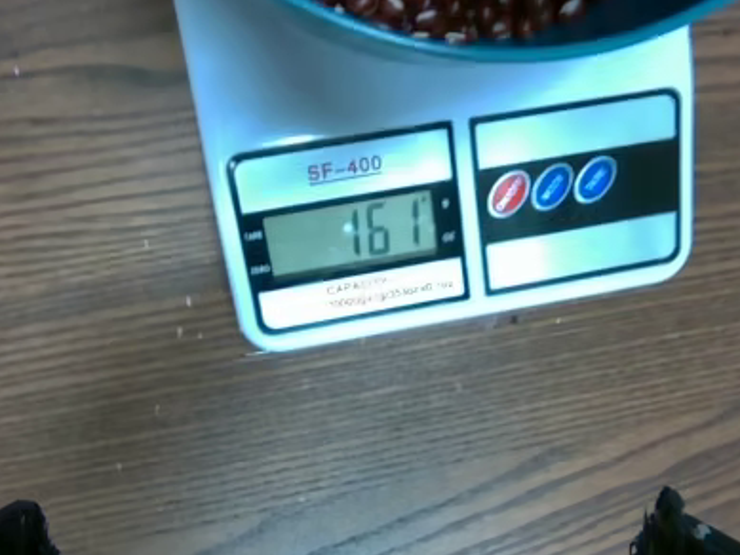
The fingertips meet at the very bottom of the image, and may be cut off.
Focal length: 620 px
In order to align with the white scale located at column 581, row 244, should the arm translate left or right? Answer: right
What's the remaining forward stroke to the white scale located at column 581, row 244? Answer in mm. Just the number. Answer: 121
